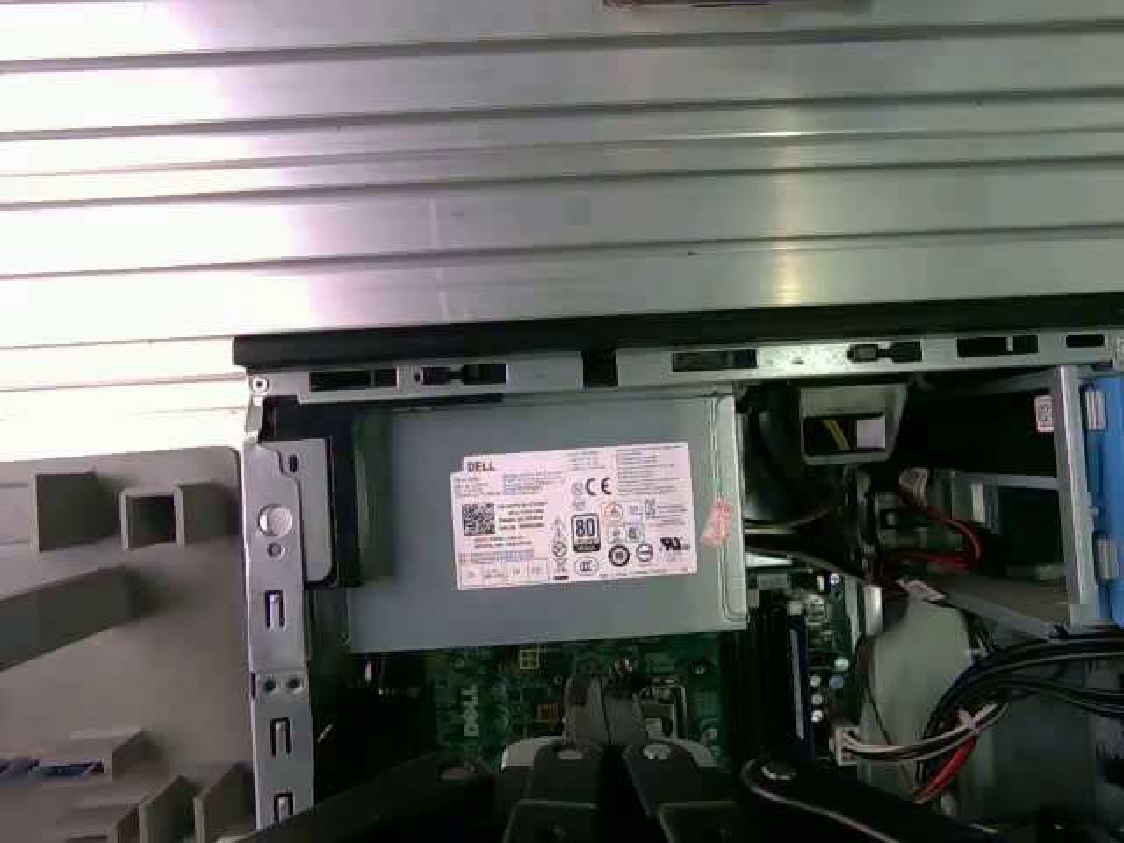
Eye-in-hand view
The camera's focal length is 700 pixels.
I'm wondering whether the labelled power-supply box @ (547,529) is less wide than 0.03 meters.
1: No 2: Yes
1: No
How long is the labelled power-supply box @ (547,529)?
1: 0.065 meters 2: 0.121 meters 3: 0.224 meters 4: 0.416 meters
2: 0.121 meters
Given the green motherboard @ (529,675) and the labelled power-supply box @ (547,529), return the one farther from the camera.
1: the labelled power-supply box 2: the green motherboard
2: the green motherboard
